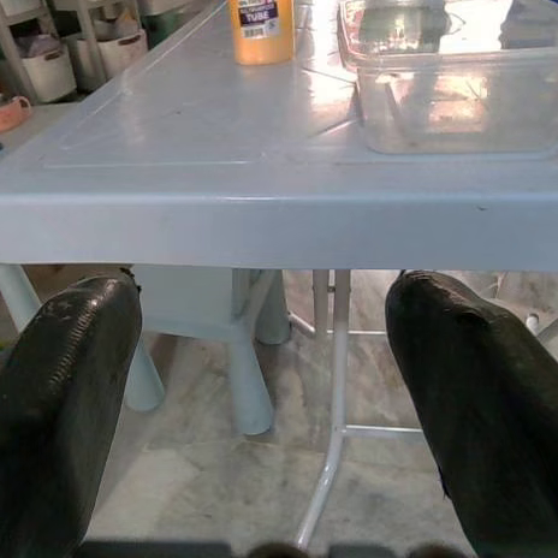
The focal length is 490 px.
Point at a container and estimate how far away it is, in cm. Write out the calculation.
Position in the image: (261, 7)
Opposite edges: (231, 23), (292, 21)
Apparent span = sqrt((292 - 231)^2 + (23 - 21)^2) = 61 px
Real span ≈ 5.2 cm
Distance from the camera = focal length * real span / apparent span = 490 * 5.2 / 61 = 41.8 cm
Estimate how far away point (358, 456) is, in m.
0.893
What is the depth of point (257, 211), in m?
0.238
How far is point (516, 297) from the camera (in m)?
1.174
